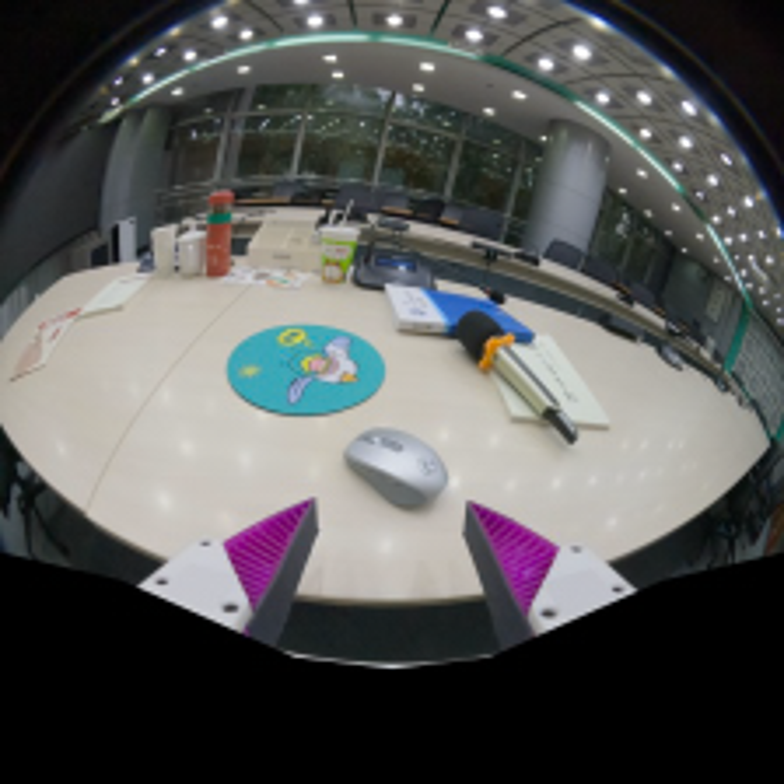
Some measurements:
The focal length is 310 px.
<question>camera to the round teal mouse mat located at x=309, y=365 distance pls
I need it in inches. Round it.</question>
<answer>Roughly 16 in.</answer>
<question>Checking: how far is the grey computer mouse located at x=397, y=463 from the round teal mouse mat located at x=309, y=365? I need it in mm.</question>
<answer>I'd say 206 mm.</answer>
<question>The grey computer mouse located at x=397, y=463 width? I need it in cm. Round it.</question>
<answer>It's about 6 cm across.</answer>
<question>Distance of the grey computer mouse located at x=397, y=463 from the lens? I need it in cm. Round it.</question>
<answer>It's 26 cm away.</answer>
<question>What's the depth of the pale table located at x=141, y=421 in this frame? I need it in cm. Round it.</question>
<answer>26 cm, roughly.</answer>
